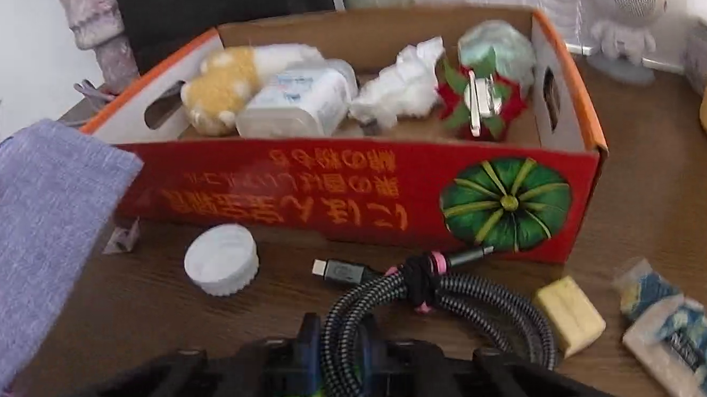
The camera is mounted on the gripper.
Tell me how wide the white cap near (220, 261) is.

4.1 cm wide.

